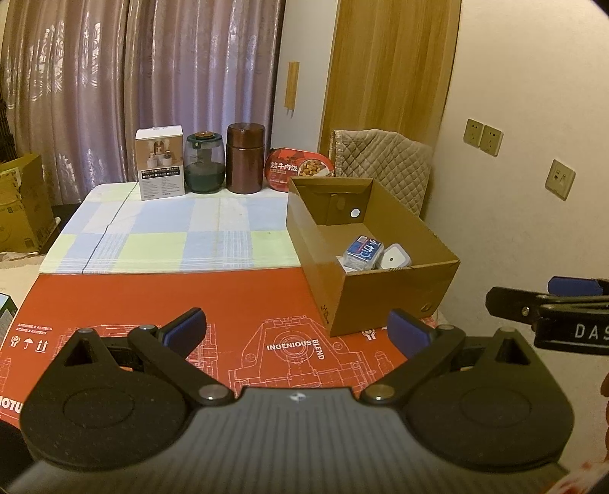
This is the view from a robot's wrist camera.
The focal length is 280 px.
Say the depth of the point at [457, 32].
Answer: 0.746 m
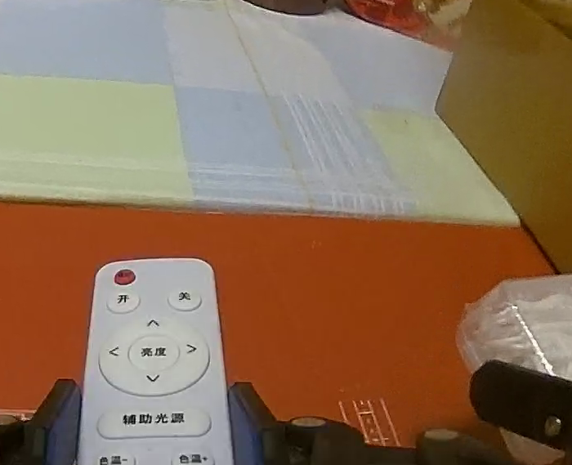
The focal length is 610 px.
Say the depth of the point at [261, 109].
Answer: 0.442 m
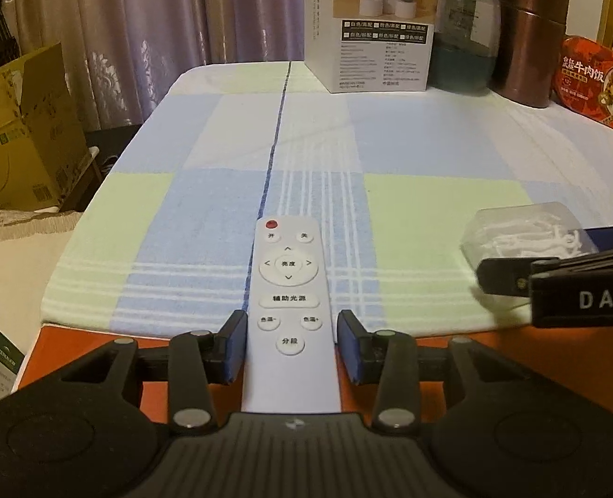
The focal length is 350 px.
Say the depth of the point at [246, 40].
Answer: 1.099 m
